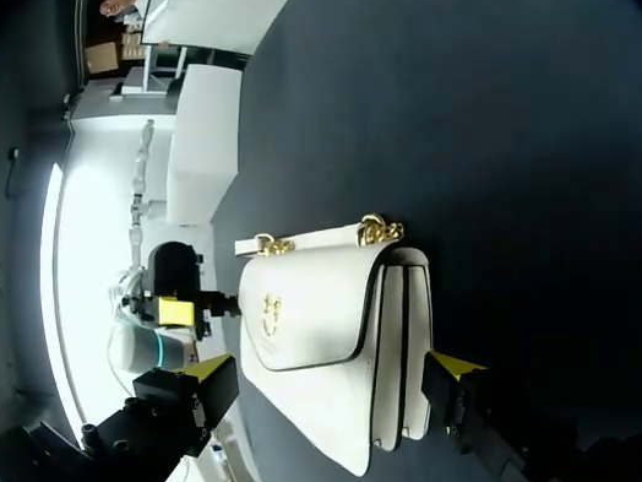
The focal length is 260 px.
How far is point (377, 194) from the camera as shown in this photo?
7.03 inches

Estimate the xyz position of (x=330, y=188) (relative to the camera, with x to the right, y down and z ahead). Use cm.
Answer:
(0.8, -4.7, 22.7)

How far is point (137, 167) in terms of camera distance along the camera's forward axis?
1.753 meters

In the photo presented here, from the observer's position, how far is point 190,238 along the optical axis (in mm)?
2641

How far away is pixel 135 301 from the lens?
0.253 m

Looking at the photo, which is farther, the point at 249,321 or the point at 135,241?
the point at 135,241

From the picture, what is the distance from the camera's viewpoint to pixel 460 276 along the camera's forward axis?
12.5cm

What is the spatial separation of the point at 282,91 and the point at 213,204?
0.398 metres

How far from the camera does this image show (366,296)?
113 mm

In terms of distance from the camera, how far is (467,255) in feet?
0.399

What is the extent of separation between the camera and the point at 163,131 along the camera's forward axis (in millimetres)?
2740

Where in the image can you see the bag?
[320, 312]

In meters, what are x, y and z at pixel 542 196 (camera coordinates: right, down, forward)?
(0.101, -0.023, 0.086)

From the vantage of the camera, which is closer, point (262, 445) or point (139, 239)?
point (262, 445)

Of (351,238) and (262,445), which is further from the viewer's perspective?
(262,445)

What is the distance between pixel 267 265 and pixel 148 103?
357.1 cm

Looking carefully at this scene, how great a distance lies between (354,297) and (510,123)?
12.1cm

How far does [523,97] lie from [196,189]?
572 millimetres
